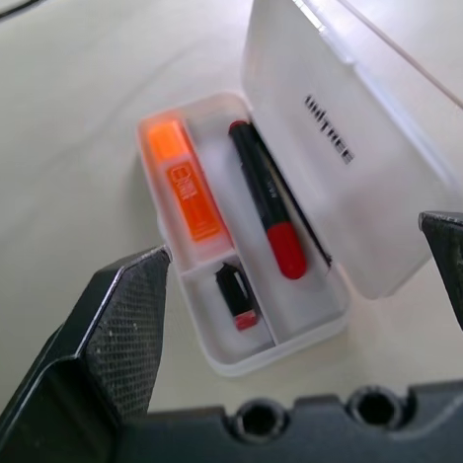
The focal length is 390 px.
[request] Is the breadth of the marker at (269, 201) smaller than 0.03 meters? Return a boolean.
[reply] True
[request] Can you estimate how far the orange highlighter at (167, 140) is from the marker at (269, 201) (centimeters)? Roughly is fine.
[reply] Straight line: 9 centimeters.
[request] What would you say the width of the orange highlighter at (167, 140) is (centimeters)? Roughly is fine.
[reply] 2 centimeters, roughly.
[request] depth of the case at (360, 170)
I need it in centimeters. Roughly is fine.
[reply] I'd estimate 19 centimeters.
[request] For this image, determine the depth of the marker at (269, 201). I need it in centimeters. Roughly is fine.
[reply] 24 centimeters, roughly.
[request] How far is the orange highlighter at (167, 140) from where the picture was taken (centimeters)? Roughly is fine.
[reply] 27 centimeters.
